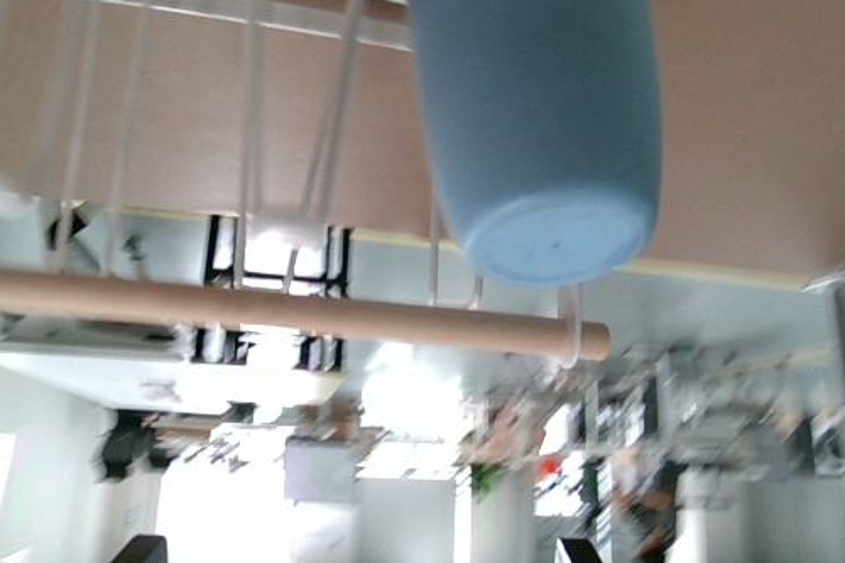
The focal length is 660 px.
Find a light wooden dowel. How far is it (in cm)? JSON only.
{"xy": [217, 310], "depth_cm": 21.0}
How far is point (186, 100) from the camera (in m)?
0.405
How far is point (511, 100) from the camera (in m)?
0.163
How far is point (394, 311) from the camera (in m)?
0.223
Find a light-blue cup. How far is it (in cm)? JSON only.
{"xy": [538, 75], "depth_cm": 16.2}
